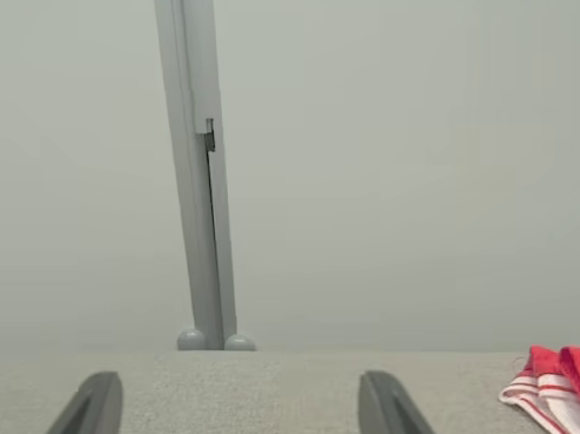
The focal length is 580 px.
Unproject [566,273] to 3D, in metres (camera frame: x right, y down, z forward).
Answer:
(0.312, 0.066, 0.696)

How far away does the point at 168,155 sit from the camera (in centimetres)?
71.0

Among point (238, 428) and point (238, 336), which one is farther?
point (238, 336)

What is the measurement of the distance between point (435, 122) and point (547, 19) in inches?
5.31

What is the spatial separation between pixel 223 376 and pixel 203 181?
0.380 meters

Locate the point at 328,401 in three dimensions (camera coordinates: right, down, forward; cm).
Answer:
(2.4, 11.2, 34.5)

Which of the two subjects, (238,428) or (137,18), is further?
(137,18)

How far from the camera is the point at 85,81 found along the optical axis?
692 millimetres

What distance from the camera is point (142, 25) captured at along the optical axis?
674 millimetres

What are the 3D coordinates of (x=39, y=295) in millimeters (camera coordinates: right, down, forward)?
(-347, 105, 768)

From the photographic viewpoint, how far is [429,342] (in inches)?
28.79

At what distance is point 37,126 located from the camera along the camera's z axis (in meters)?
0.708

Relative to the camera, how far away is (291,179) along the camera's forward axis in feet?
2.269

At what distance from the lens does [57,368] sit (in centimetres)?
40.2

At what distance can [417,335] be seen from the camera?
0.730m

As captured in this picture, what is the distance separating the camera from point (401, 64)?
0.654 metres

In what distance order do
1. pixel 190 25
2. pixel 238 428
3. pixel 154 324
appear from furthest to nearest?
pixel 154 324, pixel 190 25, pixel 238 428

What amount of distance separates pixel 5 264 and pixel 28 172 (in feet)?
0.448

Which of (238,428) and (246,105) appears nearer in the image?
(238,428)

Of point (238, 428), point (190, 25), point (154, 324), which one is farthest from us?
point (154, 324)

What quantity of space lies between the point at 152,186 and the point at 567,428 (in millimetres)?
544

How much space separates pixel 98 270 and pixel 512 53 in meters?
0.536

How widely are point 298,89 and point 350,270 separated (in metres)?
0.215
